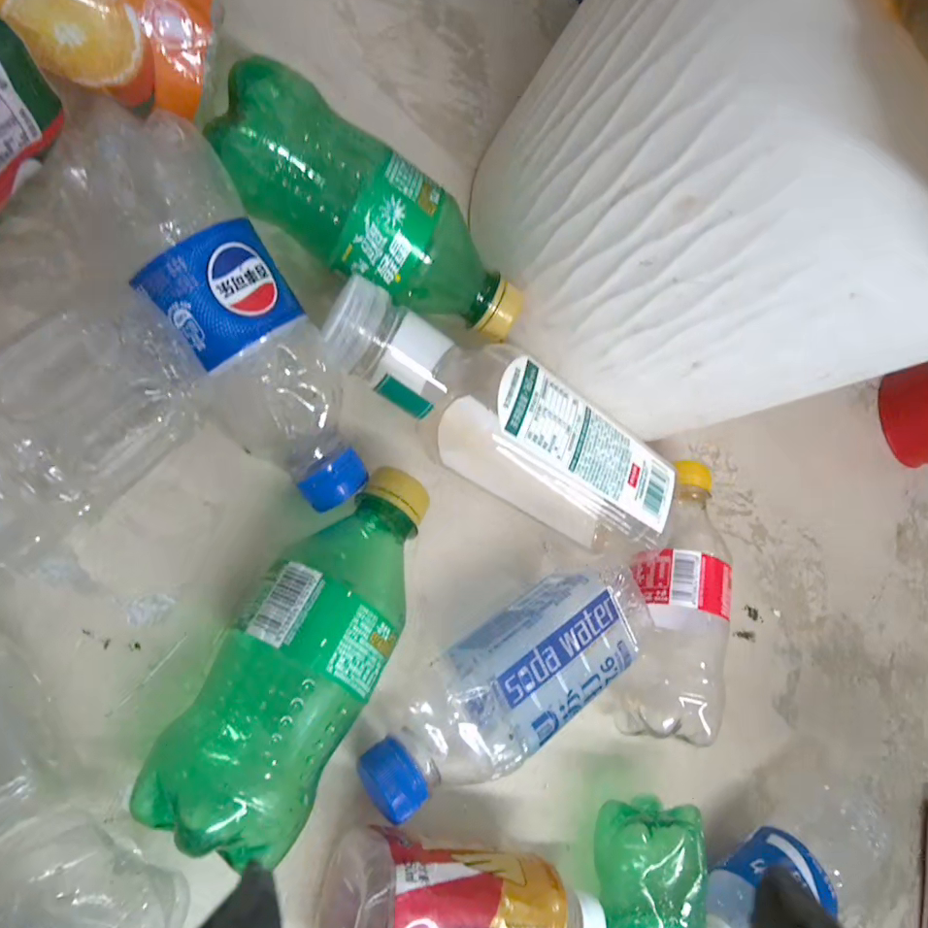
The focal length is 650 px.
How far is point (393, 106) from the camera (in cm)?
37.7
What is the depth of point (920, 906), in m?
0.538
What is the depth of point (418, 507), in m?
0.296
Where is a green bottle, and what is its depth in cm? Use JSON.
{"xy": [225, 787], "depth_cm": 22.6}
